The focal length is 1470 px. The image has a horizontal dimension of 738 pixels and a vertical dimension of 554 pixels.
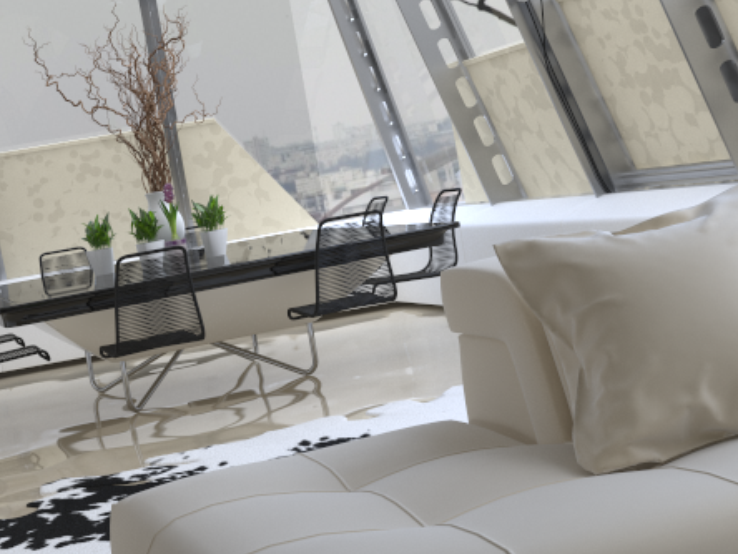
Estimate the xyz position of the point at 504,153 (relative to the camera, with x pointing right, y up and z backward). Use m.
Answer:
(0.94, 0.85, -10.20)

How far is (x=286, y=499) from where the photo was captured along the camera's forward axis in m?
3.07

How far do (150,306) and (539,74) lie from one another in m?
2.69

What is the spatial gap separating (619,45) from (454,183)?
11.2 feet

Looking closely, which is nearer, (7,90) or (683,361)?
(683,361)

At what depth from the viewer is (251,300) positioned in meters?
7.95

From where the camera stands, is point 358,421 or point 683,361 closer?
point 683,361

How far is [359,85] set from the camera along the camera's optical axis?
453 inches

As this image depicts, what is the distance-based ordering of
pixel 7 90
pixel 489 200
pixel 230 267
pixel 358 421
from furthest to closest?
pixel 7 90 → pixel 489 200 → pixel 230 267 → pixel 358 421

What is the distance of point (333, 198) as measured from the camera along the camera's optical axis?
12041 millimetres

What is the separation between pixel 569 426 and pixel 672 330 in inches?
16.9

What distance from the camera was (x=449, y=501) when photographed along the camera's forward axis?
289cm

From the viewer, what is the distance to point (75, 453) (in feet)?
23.8

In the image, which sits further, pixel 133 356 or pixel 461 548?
pixel 133 356

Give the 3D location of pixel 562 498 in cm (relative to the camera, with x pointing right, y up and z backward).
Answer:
(34, -39, -268)

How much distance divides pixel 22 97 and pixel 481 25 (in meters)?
3.87

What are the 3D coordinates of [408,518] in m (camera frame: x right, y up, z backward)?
(0.07, -0.45, -2.86)

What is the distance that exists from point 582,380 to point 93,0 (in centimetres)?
889

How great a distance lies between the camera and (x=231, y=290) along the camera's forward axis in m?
7.81

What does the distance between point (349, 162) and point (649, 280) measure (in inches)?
357

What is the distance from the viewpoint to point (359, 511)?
2.89 metres

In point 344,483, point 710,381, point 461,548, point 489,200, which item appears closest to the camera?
point 461,548

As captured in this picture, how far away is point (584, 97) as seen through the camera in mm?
8594
